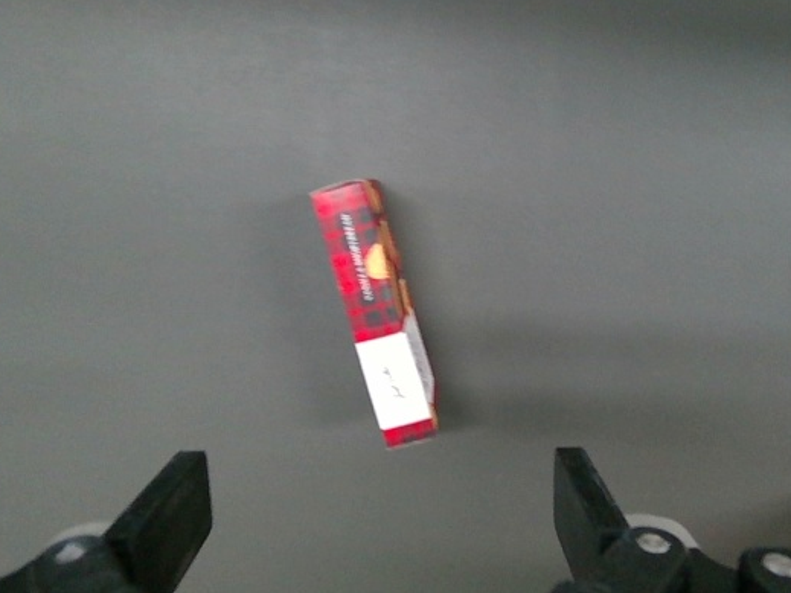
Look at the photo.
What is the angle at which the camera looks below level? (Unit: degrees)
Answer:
79
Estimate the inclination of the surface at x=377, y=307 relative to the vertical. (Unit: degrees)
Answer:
90
